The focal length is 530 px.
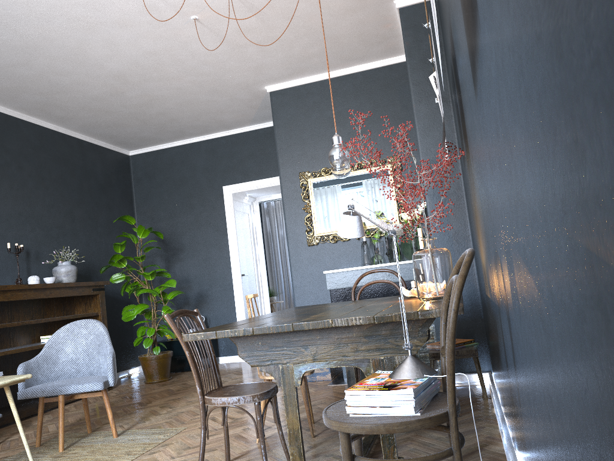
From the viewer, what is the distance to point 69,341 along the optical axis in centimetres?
383

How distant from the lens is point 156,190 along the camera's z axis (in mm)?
7280

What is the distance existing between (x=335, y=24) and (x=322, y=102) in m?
1.11

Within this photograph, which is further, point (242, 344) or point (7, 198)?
point (7, 198)

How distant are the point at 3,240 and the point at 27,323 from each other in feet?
3.04

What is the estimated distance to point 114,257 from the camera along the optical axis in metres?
5.88

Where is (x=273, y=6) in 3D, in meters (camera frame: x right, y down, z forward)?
(-0.25, -1.77, 4.06)

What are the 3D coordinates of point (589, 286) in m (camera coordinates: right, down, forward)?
(0.29, 0.05, 0.54)

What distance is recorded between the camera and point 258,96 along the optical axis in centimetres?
590

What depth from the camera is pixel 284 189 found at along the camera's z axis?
556cm

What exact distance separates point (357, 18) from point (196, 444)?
11.4 feet

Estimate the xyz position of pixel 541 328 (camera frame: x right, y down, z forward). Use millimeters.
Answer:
(415, 159, 942)

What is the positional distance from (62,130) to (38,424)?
3736mm

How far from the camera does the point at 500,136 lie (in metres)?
1.15

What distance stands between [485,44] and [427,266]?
137 cm

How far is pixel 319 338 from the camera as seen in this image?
2.21m

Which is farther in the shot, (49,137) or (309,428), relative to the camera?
(49,137)

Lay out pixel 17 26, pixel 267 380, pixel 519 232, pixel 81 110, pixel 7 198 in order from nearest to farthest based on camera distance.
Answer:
pixel 519 232, pixel 267 380, pixel 17 26, pixel 7 198, pixel 81 110

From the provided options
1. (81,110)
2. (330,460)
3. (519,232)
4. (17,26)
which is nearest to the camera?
(519,232)

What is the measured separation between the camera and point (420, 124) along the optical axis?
4.12 m

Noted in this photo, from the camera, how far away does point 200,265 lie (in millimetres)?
7040

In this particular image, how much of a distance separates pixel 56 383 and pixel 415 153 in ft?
12.0

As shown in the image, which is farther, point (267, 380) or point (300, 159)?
point (300, 159)
